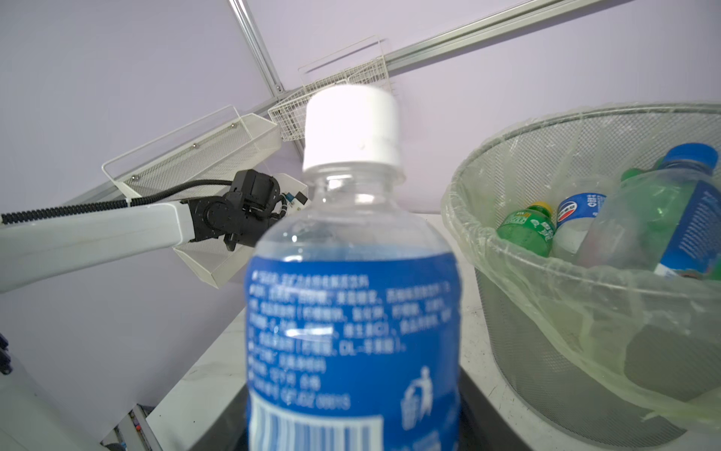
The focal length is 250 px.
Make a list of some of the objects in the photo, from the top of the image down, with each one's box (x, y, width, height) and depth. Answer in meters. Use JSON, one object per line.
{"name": "white wire basket", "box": [101, 106, 181, 182], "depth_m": 0.652}
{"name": "green plastic bottle", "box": [497, 202, 58, 55], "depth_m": 0.304}

